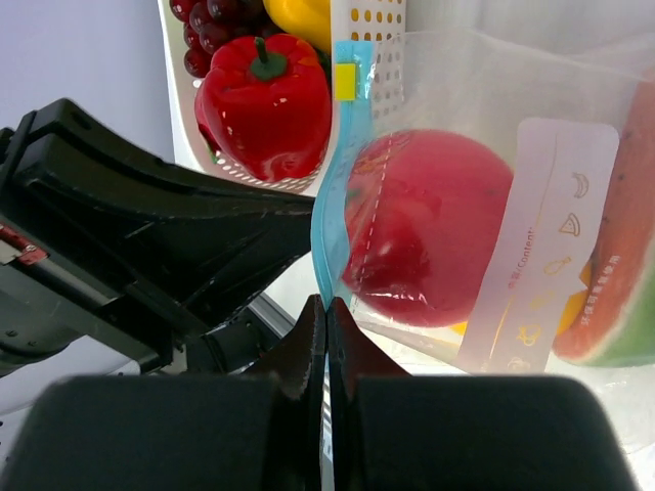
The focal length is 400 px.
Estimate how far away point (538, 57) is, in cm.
21.7
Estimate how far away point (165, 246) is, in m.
0.159
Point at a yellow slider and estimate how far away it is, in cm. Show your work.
Pixel: (346, 82)
Opposite edges: (345, 63), (345, 100)
Size in pixels = 100 − 63 = 37 px
Physical size ≈ 1.4 cm
Depth = focal length × physical size ÷ size in pixels = 400 × 1.4 ÷ 37 = 15.1 cm
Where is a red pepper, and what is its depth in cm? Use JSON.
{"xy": [264, 107], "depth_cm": 21.2}
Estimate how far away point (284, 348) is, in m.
0.093
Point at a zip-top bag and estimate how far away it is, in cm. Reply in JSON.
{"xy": [481, 72], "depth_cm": 24.2}
